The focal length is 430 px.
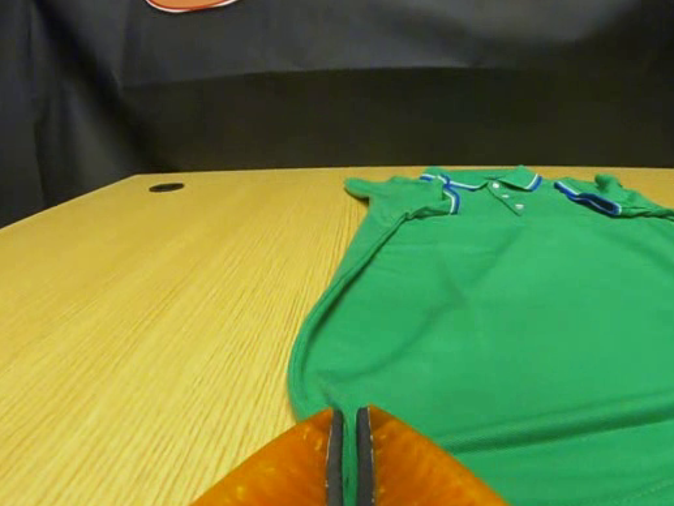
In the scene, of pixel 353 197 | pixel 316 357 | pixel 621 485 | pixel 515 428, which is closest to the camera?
pixel 621 485

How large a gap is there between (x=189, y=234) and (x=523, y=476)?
36.4 centimetres

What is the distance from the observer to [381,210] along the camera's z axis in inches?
16.15

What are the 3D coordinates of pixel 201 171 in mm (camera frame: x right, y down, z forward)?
(-244, -162, 706)

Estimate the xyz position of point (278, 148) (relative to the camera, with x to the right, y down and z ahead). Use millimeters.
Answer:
(-99, -199, 674)

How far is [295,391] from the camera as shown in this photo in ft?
0.554

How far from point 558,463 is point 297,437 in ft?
0.310

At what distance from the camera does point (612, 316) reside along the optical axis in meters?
0.204

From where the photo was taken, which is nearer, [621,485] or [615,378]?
[621,485]

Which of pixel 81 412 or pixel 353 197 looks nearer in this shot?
pixel 81 412

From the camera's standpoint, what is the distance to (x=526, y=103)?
59.9cm

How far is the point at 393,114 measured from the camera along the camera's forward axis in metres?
0.632

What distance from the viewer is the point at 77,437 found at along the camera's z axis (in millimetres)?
142

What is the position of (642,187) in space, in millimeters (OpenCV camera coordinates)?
(430, -96, 469)

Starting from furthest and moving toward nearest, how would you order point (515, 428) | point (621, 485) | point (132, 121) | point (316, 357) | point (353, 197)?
point (132, 121), point (353, 197), point (316, 357), point (515, 428), point (621, 485)

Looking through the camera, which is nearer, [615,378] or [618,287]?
[615,378]

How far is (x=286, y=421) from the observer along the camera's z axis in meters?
0.160

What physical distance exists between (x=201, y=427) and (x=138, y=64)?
721 millimetres

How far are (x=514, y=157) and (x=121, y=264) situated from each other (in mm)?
608

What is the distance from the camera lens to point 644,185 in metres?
0.475

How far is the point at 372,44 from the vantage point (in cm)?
57.8

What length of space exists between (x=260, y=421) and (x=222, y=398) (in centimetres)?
2.6

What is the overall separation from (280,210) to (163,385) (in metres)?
0.300
